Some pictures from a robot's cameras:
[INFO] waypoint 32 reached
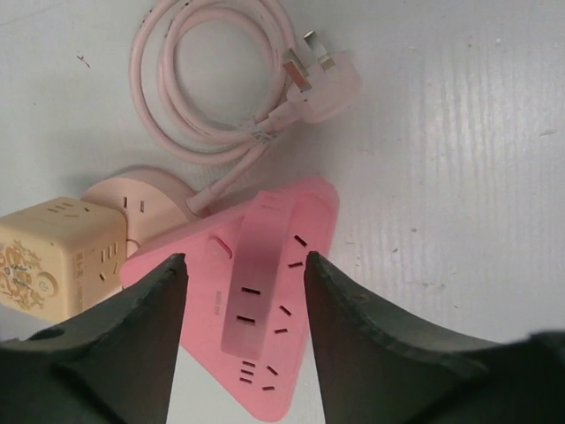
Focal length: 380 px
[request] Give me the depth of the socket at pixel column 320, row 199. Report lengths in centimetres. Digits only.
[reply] 19.0
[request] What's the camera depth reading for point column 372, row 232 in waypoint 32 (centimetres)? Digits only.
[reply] 24.4
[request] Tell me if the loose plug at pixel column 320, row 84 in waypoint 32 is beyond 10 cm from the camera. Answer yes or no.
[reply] Yes
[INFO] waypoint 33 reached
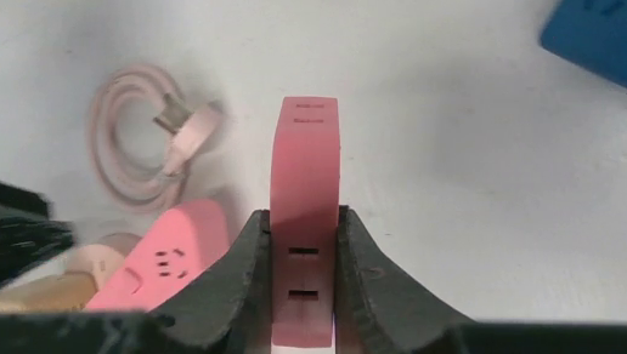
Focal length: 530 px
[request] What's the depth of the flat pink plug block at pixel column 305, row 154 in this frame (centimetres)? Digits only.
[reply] 13.6
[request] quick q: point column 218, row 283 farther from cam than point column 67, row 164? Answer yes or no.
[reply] No
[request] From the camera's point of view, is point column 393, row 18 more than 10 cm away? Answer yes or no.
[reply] Yes
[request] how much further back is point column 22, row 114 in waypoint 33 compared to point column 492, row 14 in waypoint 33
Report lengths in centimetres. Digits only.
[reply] 19.0
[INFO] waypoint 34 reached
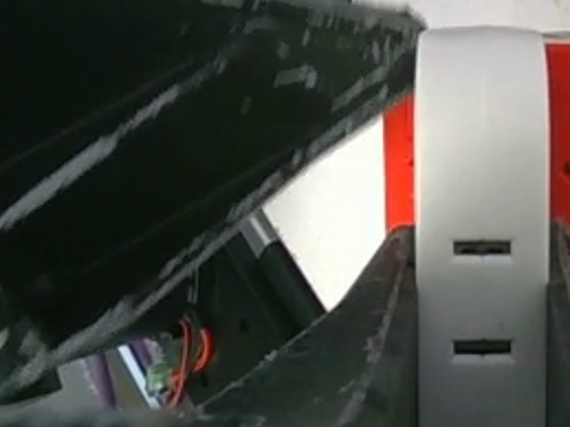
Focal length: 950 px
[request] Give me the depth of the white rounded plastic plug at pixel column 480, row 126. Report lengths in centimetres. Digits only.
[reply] 11.6
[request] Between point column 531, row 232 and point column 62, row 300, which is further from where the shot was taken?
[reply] point column 62, row 300
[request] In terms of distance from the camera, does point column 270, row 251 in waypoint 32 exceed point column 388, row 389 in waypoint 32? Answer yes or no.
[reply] Yes
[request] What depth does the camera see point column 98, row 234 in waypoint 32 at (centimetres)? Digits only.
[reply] 22.2
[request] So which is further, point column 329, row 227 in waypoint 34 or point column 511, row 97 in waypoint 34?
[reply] point column 329, row 227 in waypoint 34
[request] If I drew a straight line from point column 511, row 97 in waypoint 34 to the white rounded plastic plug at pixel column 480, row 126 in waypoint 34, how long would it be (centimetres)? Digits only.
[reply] 0.5
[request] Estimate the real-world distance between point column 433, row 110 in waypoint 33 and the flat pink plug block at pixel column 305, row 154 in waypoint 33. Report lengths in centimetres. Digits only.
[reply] 16.6
